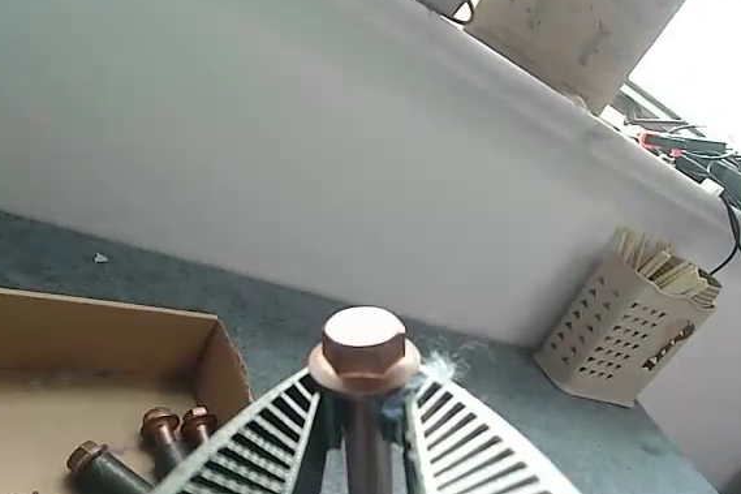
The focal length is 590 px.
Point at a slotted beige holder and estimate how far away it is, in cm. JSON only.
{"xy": [625, 325], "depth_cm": 62.0}
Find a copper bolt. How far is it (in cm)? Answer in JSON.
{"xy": [365, 472], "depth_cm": 12.5}
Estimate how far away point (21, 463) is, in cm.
27.4
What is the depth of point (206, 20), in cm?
39.8
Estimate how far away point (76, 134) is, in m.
0.42
